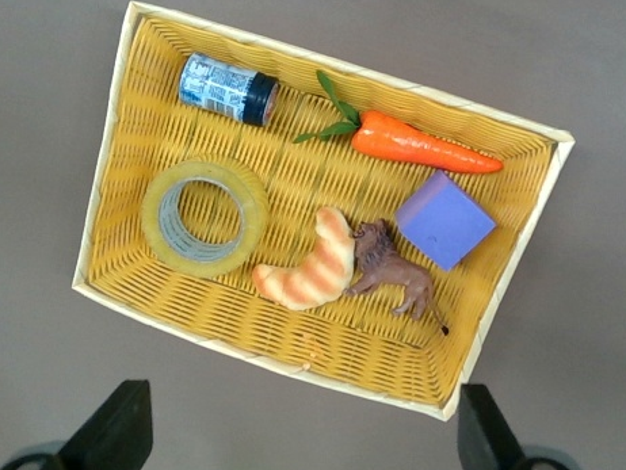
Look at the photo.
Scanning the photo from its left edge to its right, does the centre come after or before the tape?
after
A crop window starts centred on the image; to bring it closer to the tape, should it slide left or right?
left
